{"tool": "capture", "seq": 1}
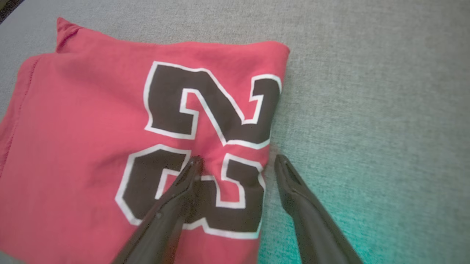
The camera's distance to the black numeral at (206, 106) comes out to 0.104 m.
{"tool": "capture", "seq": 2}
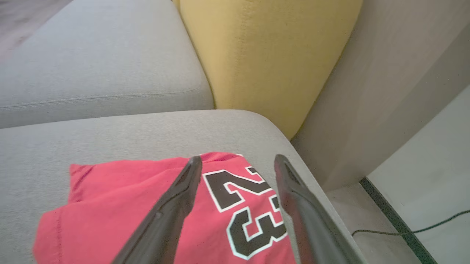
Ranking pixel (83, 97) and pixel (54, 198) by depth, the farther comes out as pixel (83, 97).
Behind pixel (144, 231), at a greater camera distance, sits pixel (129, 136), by 0.238 m.
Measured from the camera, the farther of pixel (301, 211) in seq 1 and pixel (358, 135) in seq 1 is pixel (358, 135) in seq 1.
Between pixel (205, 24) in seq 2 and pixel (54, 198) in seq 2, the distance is 0.585 m.
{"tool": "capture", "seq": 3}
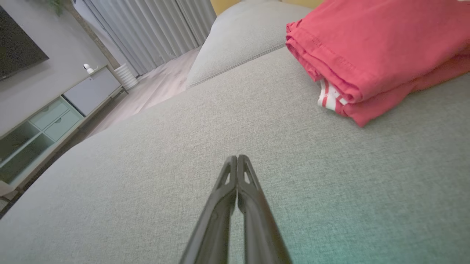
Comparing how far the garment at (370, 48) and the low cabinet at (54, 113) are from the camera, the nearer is the garment.
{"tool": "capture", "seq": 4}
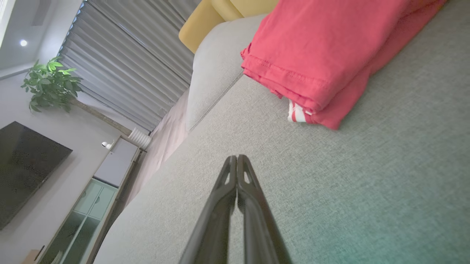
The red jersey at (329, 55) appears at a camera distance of 0.144 m.
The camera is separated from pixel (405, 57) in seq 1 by 0.099 m.
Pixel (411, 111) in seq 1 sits 0.090 m from the camera.
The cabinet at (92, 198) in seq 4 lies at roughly 1.969 m from the camera.
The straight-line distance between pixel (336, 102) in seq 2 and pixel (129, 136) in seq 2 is 0.525 m.
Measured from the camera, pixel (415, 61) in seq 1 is 0.097 m away.
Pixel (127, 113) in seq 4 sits 3.796 m from the camera.
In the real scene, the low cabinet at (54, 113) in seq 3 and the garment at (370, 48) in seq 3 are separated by 2.559 m, point to point.
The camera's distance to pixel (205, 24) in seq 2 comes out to 0.561 m.
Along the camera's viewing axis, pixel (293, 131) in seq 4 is 0.183 m out.
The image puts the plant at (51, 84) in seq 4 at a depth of 2.518 m.
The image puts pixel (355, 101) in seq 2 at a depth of 0.473 m.
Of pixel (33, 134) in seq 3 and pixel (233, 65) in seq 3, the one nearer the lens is pixel (233, 65) in seq 3.
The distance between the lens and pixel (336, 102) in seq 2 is 0.515 m.
